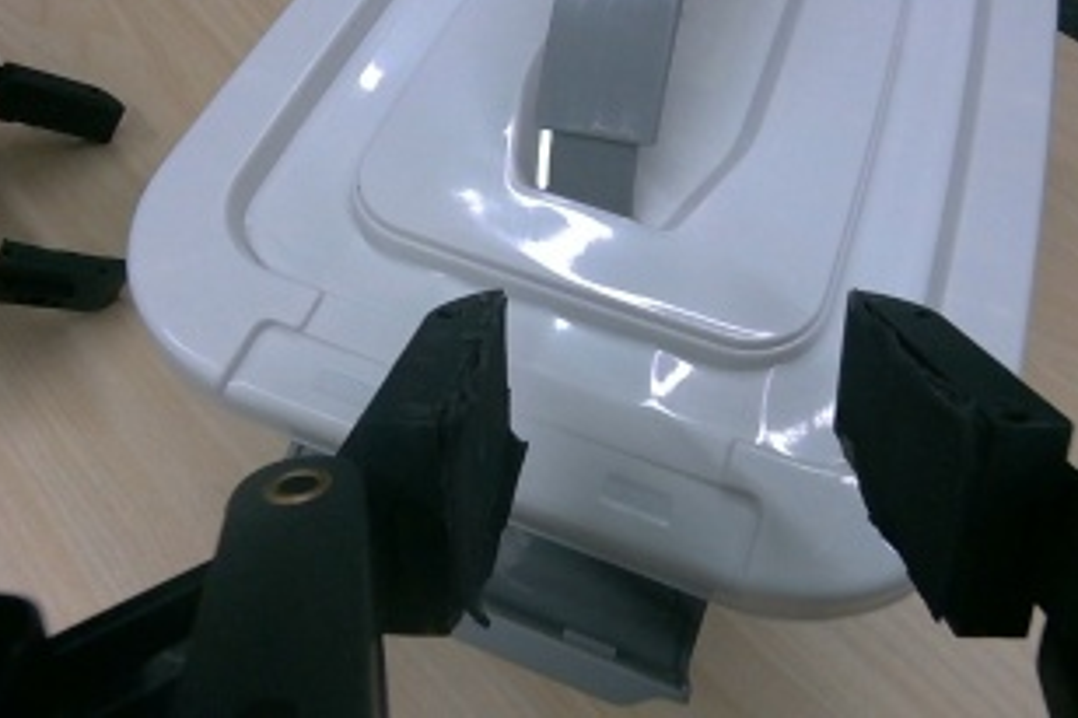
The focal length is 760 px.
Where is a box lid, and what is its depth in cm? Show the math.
Location: (393, 141)
Edge pixels: (131, 248), (1034, 248)
Size in pixels = 1034 - 131 = 903 px
Actual size ≈ 16.9 cm
Depth = focal length · actual size / size in pixels = 760 · 16.9 / 903 = 14.2 cm
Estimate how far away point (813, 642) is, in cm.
23.6
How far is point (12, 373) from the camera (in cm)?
26.8
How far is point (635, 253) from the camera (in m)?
0.143
